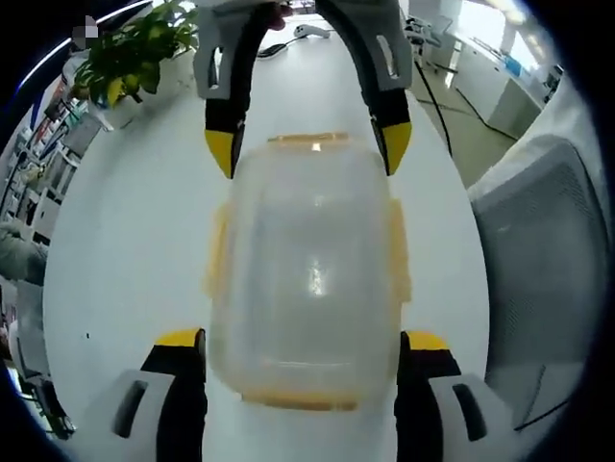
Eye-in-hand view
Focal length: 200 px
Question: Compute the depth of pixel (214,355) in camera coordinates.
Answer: Approx. 15.9 cm

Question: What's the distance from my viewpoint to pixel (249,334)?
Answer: Approx. 15.9 cm

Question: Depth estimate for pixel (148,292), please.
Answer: Approx. 19.0 cm

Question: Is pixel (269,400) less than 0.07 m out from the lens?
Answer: No

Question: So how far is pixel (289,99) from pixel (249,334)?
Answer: Approx. 33.4 cm

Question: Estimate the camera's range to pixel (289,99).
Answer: Approx. 27.8 cm

